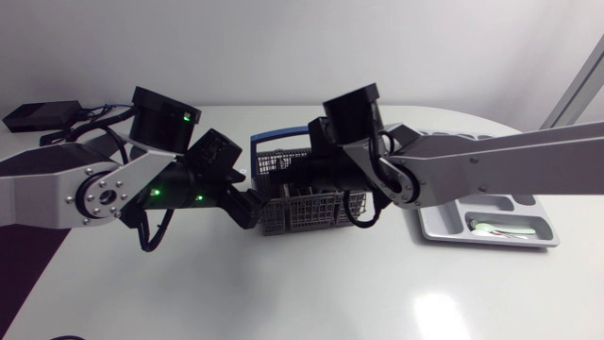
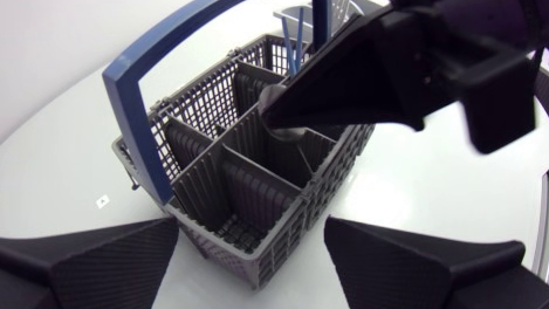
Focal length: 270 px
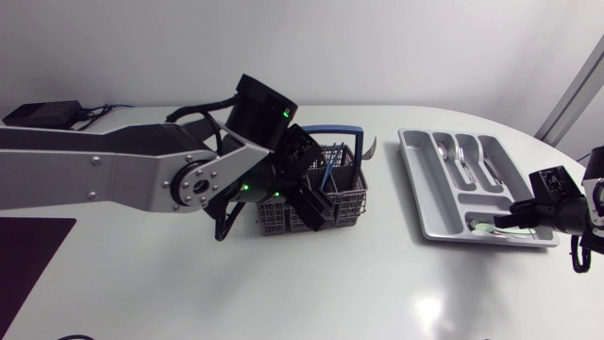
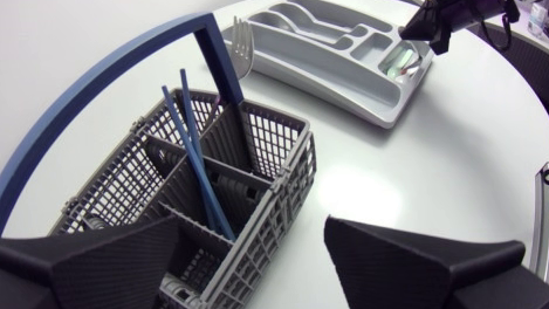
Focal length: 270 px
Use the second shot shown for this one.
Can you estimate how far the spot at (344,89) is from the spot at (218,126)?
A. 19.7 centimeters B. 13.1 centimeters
A. 19.7 centimeters
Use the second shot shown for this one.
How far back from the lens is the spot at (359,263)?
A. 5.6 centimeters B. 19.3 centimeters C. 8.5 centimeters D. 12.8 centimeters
C. 8.5 centimeters
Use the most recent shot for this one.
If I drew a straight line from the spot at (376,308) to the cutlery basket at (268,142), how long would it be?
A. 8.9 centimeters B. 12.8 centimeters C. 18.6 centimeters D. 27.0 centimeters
C. 18.6 centimeters
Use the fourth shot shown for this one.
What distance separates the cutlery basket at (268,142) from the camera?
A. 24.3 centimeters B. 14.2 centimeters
A. 24.3 centimeters
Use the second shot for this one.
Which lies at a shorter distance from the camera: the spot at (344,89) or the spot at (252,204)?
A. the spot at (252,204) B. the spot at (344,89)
B. the spot at (344,89)
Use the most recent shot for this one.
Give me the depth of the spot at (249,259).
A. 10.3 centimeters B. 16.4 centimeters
B. 16.4 centimeters
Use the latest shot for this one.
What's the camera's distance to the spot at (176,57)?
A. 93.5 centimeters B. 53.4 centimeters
B. 53.4 centimeters
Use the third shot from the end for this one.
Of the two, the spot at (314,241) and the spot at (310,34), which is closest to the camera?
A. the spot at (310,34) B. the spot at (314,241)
B. the spot at (314,241)
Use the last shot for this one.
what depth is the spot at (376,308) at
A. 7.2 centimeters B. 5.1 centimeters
A. 7.2 centimeters
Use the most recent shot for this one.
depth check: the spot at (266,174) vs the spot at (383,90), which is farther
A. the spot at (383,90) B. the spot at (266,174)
A. the spot at (383,90)
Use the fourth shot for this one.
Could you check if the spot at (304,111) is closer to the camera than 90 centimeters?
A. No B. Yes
B. Yes
